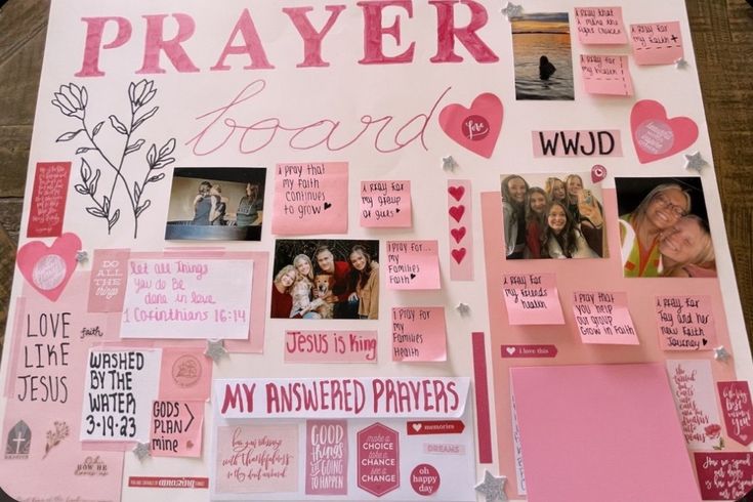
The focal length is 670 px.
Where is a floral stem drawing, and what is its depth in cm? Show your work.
Location: (113, 154)
Endpoints: (82, 86), (135, 238)
Size in the image = sqrt((135 - 82)^2 + (238 - 86)^2) = 161 px
Real size: about 17.0 cm
Depth = focal length * real size / size in the image = 670 * 17.0 / 161 = 70.7 cm
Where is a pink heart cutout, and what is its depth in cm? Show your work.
Location: (659, 131)
Endpoints: (630, 121), (693, 142)
Size in the image = sqrt((693 - 630)^2 + (142 - 121)^2) = 66 px
Real size: about 6.9 cm
Depth = focal length * real size / size in the image = 670 * 6.9 / 66 = 70.0 cm
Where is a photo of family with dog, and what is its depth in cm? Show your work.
Location: (326, 280)
Endpoints: (273, 281), (378, 278)
Size in the image = sqrt((378 - 273)^2 + (281 - 278)^2) = 105 px
Real size: about 10.6 cm
Depth = focal length * real size / size in the image = 670 * 10.6 / 105 = 67.6 cm
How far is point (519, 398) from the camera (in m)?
0.638
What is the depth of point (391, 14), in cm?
73.5
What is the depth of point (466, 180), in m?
0.688
